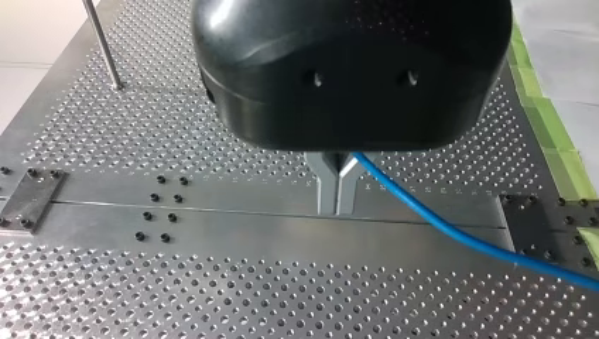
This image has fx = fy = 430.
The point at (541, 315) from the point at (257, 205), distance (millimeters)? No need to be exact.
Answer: Approximately 347 mm.
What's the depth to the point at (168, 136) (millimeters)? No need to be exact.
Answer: It's 631 mm away.
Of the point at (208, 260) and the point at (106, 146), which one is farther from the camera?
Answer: It's the point at (106, 146).
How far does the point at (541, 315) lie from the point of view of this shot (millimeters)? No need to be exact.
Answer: Around 462 mm.
